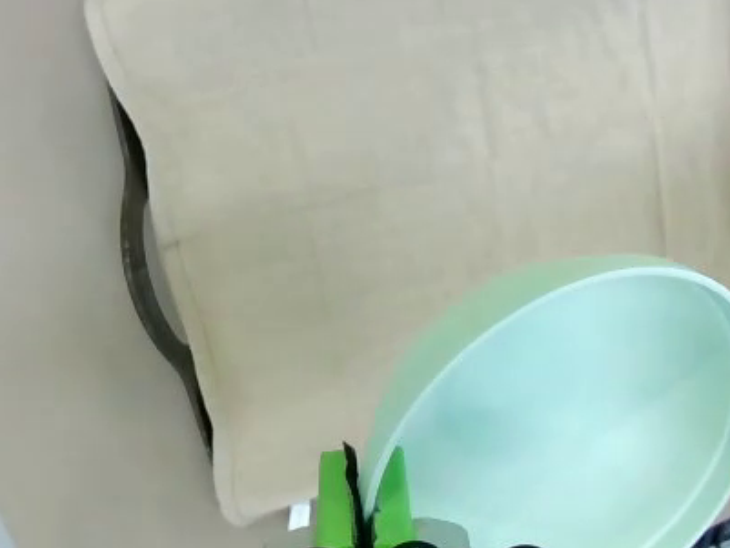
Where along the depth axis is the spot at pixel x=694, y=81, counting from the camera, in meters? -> 0.375 meters.
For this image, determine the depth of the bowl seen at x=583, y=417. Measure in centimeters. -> 18.6 centimeters.
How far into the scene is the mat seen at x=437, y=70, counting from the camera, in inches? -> 13.9 inches.
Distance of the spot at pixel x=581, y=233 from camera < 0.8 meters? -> Yes.
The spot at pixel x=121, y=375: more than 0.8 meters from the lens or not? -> No.
